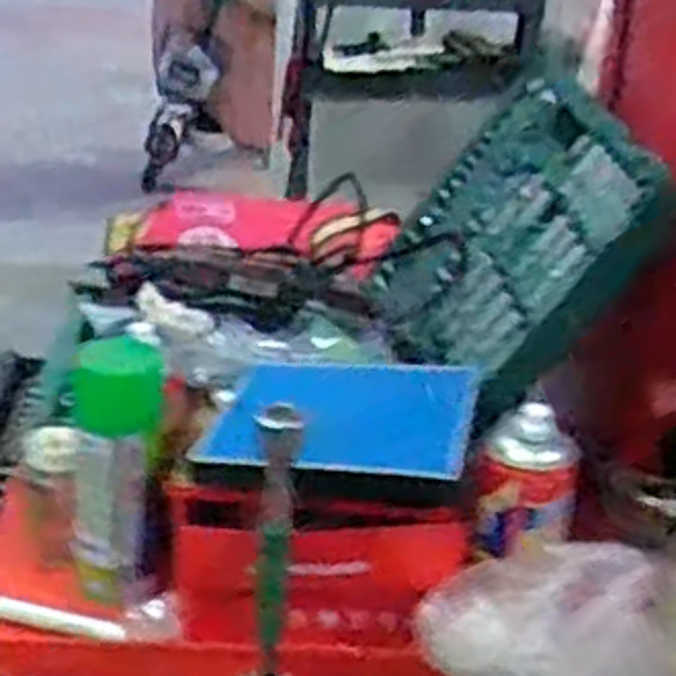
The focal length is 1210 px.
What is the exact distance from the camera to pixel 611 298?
3.369 feet

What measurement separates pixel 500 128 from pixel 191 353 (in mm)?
442

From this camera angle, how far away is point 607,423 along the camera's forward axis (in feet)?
3.555

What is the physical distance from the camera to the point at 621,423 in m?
1.075

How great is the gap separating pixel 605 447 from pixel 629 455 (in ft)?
0.073

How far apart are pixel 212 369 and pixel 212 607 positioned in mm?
306

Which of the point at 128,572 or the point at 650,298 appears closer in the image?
the point at 128,572

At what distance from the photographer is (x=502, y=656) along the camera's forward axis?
0.777m

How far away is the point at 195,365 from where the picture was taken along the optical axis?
3.610 ft

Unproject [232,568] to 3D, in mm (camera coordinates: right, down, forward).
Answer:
(-72, 158, 820)

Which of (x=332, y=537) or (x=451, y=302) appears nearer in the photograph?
(x=332, y=537)

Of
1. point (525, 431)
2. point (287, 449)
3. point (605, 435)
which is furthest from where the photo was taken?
point (605, 435)

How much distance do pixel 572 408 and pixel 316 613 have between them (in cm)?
35.7

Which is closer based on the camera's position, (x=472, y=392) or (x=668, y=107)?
(x=472, y=392)

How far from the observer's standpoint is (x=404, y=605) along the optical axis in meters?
0.866

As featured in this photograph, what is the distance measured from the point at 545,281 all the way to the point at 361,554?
12.23 inches

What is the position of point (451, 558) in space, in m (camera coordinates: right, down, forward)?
(0.081, 0.157, 0.862)

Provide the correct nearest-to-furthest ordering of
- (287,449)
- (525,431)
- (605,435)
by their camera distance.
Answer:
1. (287,449)
2. (525,431)
3. (605,435)

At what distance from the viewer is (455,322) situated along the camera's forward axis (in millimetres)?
1158

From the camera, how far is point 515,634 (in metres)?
0.780

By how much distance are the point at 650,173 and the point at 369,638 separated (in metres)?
0.424

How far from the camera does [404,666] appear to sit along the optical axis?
833 millimetres

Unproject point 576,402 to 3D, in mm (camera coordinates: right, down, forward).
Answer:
(210, 58, 1092)
